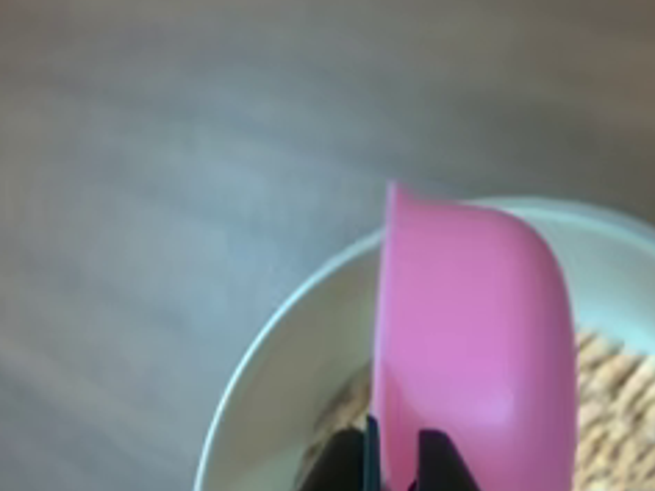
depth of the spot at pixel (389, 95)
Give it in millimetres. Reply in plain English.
From the lens, the spot at pixel (389, 95) is about 414 mm away.
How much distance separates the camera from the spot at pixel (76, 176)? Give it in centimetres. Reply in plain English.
The spot at pixel (76, 176) appears at a camera distance of 46.9 cm.
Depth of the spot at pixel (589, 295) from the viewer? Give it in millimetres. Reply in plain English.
Measured from the camera, the spot at pixel (589, 295) is 276 mm away.
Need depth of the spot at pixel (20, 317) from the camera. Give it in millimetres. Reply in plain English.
The spot at pixel (20, 317) lies at roughly 449 mm from the camera.
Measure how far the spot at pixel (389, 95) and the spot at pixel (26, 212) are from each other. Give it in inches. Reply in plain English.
The distance separating the spot at pixel (389, 95) and the spot at pixel (26, 212) is roughly 7.8 in.
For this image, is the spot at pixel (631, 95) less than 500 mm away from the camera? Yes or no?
yes
